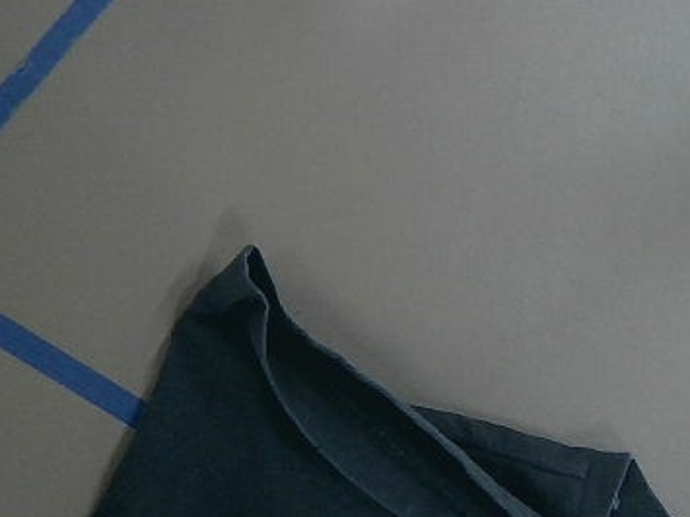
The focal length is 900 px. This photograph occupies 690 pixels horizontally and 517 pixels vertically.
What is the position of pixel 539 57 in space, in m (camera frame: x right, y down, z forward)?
(0.093, -0.096, 0.422)

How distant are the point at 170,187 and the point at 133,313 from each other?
0.164 feet

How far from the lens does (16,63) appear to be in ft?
1.13

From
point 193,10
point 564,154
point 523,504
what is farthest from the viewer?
point 564,154

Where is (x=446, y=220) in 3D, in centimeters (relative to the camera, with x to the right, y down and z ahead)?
(4.5, -1.7, 39.9)

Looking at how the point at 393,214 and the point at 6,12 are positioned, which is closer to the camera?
the point at 6,12

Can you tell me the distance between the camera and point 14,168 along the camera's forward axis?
1.124 feet

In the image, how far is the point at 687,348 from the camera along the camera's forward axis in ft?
1.43

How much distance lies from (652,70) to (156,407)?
0.29 metres

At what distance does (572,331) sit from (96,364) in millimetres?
207

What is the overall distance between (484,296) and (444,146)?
0.07m

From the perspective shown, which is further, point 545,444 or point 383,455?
point 545,444

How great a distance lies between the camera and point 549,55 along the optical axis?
0.42 metres

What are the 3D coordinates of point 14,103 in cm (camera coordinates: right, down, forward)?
(-12.0, -5.7, 34.4)

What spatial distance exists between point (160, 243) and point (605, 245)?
0.676 ft

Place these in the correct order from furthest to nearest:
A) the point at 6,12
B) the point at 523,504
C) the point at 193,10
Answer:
1. the point at 523,504
2. the point at 193,10
3. the point at 6,12

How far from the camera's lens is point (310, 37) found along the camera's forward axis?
384mm

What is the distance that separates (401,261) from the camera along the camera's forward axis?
1.282ft

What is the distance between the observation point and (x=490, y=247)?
0.41 m

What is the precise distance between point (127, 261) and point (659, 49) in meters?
0.28

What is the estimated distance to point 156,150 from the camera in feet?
1.18

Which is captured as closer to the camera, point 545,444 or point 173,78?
point 173,78

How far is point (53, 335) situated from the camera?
34.3 centimetres
